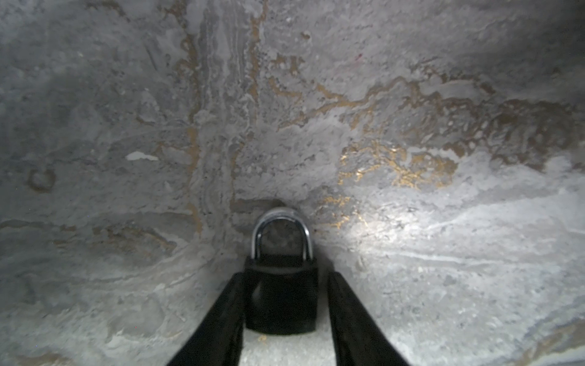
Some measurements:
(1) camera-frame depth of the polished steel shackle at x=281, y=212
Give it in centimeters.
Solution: 9.1 centimeters.
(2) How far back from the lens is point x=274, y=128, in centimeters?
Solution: 9.0 centimeters.
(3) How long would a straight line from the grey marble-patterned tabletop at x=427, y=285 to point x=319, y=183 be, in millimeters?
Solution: 67 millimeters.
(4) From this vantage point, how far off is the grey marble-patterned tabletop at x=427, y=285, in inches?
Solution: 3.7 inches.
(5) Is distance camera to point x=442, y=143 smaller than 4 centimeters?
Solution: No.
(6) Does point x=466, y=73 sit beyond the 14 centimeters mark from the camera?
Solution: No.
